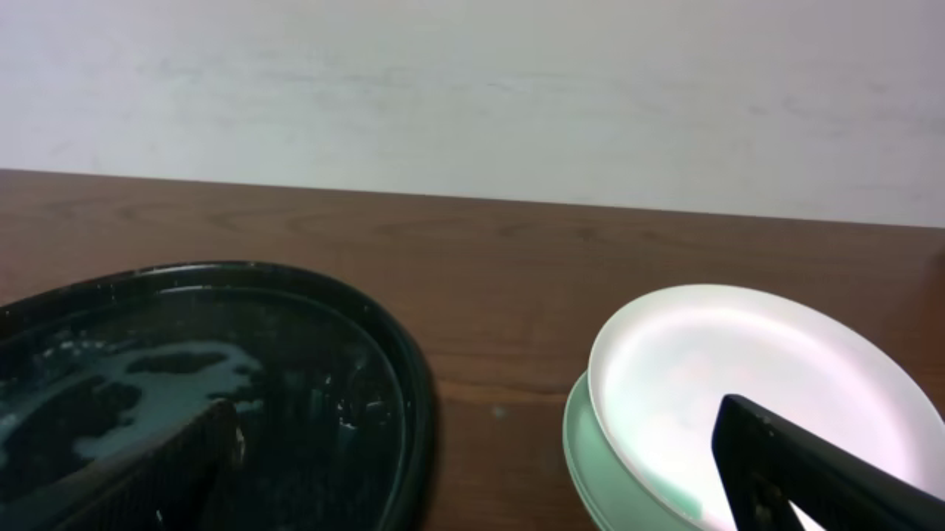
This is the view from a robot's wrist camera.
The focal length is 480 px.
Question: After a 130mm push forward along its pointing axis, is the end effector still shy of the plate at 697,344?
A. No
B. Yes
Answer: B

Question: What lateral offset separates the plate at 697,344 from the gripper's fingertips?
A. left: 153mm
B. right: 153mm
Answer: B

